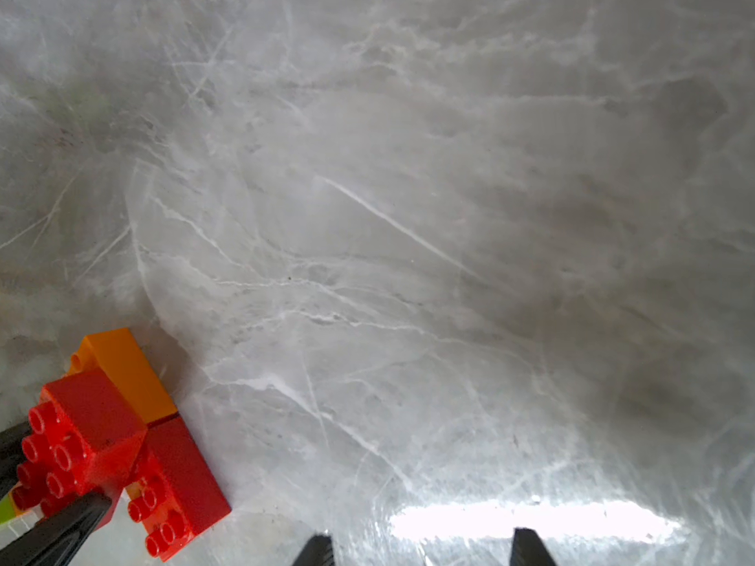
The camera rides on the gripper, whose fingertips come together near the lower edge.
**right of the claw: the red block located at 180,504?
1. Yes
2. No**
2

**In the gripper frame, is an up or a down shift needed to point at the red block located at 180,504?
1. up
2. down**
2

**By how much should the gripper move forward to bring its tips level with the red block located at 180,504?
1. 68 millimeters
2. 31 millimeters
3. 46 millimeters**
1

